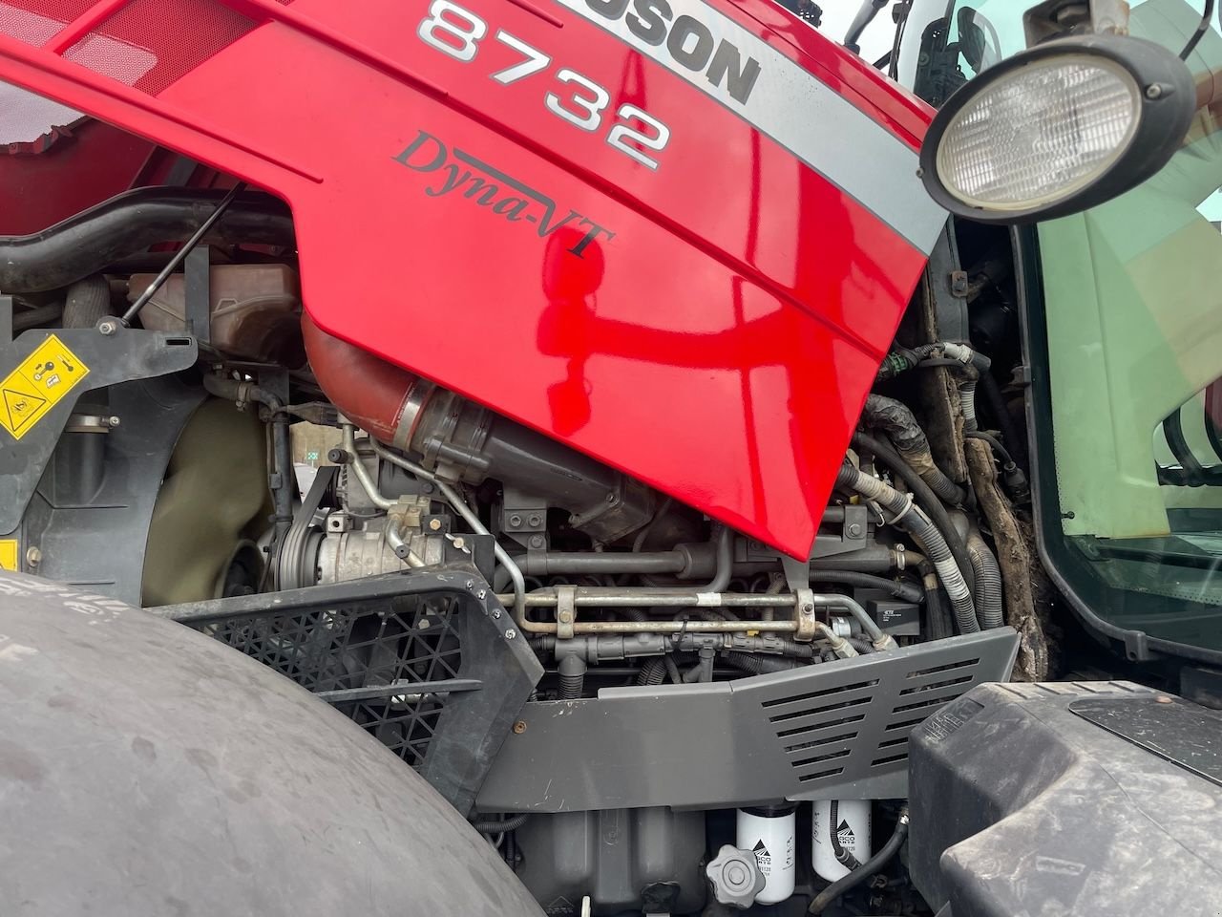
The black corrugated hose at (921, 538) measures 0.034 m across.
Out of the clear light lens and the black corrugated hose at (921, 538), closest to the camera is the clear light lens.
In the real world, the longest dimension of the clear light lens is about 0.170 m.
